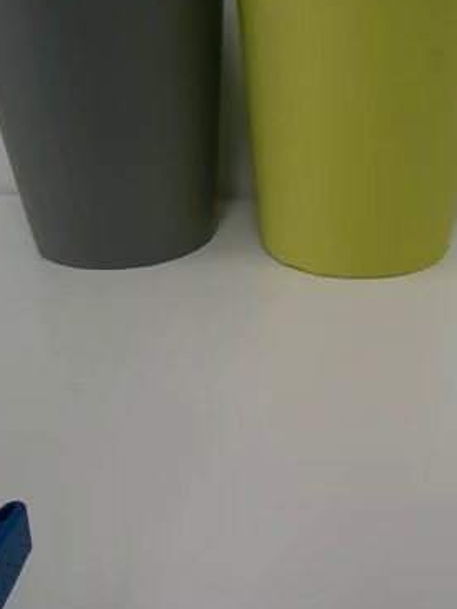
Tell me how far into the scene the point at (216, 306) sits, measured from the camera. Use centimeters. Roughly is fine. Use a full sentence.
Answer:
The point at (216, 306) has a depth from the camera of 46 centimetres.
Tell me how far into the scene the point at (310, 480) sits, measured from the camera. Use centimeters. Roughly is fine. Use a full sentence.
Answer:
The point at (310, 480) has a depth from the camera of 30 centimetres.
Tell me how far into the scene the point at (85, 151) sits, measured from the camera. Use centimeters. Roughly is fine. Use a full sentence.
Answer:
The point at (85, 151) has a depth from the camera of 47 centimetres.
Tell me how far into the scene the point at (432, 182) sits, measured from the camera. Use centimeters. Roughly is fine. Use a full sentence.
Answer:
The point at (432, 182) has a depth from the camera of 46 centimetres.
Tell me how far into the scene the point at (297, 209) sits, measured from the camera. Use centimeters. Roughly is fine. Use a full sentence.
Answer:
The point at (297, 209) has a depth from the camera of 48 centimetres.
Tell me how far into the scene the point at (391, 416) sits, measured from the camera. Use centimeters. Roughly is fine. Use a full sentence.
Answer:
The point at (391, 416) has a depth from the camera of 33 centimetres.
